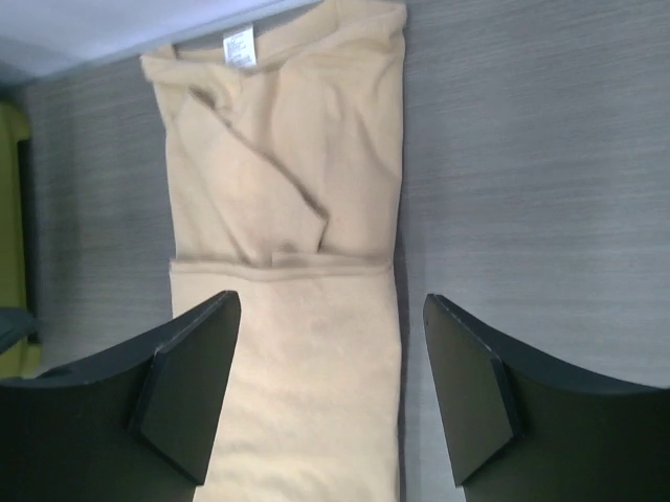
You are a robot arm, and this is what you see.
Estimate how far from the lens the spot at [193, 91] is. Close to 35.7 centimetres.
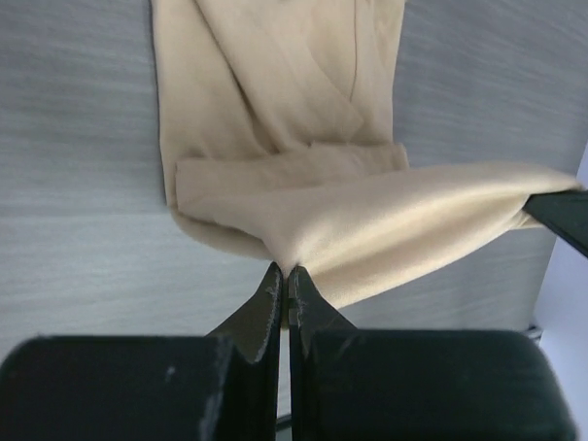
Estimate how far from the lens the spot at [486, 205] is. Close to 22.1 centimetres.
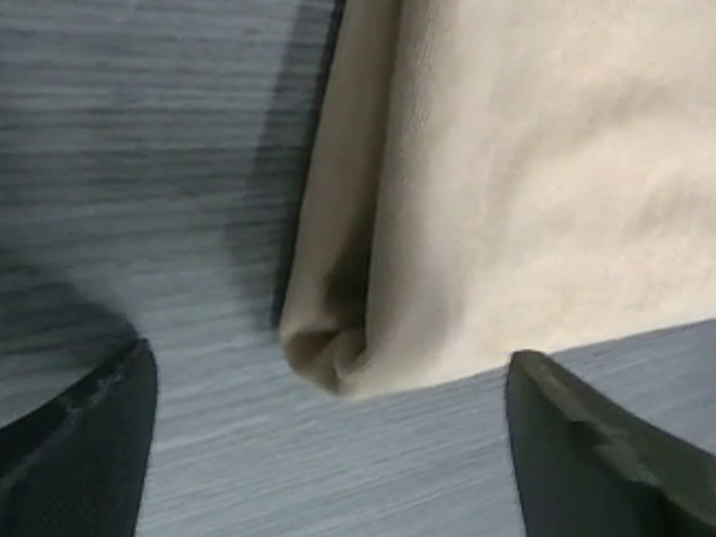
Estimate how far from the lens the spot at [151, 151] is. Close to 13.4 centimetres.
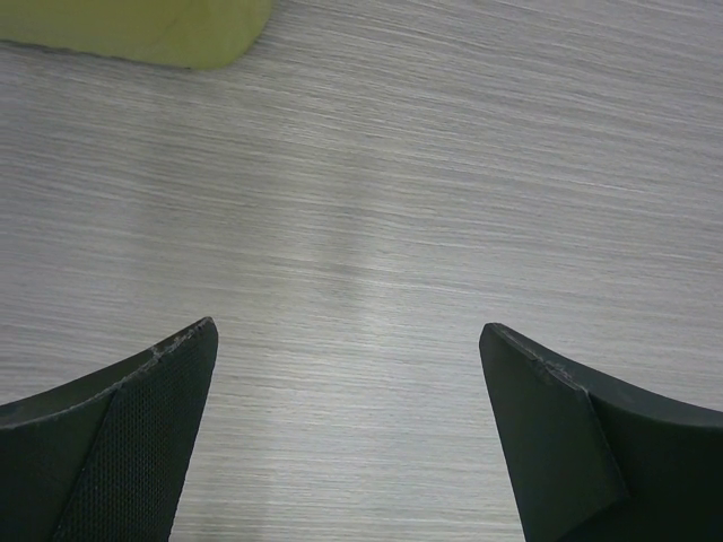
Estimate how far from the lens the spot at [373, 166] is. Close to 34.9 centimetres.
